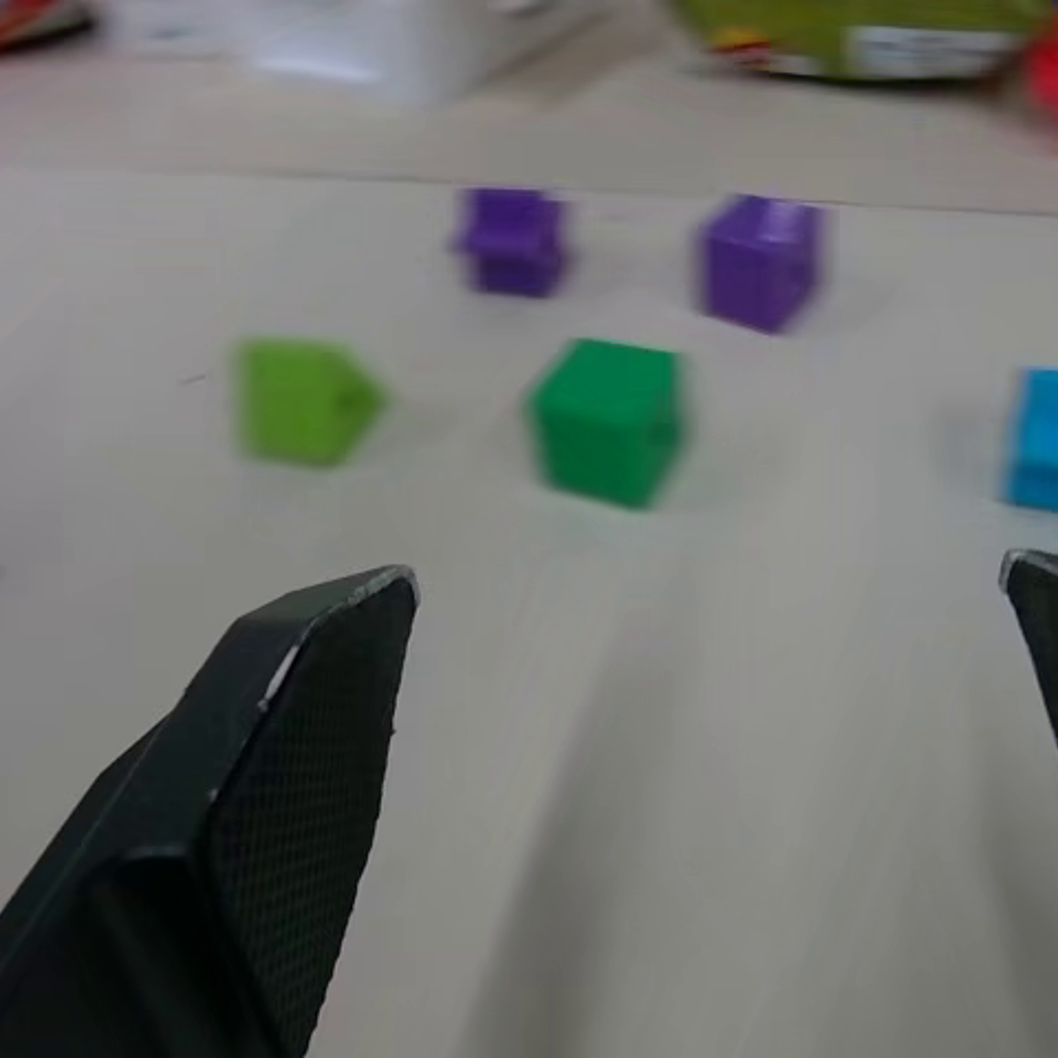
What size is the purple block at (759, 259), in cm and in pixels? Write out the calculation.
Real size ≈ 4.0 cm
Opposite edges: (754, 326), (765, 198)
Size in the image = √((765 − 754)² + (326 − 198)²) = 128 px
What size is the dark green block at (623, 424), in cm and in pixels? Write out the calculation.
Real size ≈ 4.3 cm
Opposite edges: (526, 408), (685, 435)
Size in the image = √((685 − 526)² + (435 − 408)²) = 161 px
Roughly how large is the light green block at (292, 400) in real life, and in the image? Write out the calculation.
Real size ≈ 3.8 cm
Opposite edges: (238, 396), (381, 407)
Size in the image = √((381 − 238)² + (407 − 396)²) = 143 px
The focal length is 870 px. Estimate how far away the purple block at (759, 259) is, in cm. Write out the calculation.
Depth = focal length × real size / size in the image = 870 × 4.0 / 128 = 27.2 cm
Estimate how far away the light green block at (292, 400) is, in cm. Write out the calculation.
Depth = focal length × real size / size in the image = 870 × 3.8 / 143 = 23.1 cm
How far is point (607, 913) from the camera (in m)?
0.143
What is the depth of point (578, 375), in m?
0.215
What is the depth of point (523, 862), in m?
0.150
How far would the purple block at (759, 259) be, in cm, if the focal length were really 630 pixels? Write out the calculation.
Depth = focal length × real size / size in the image = 630 × 4.0 / 128 = 19.7 cm
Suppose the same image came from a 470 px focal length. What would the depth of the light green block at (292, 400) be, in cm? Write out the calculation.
Depth = focal length × real size / size in the image = 470 × 3.8 / 143 = 12.5 cm
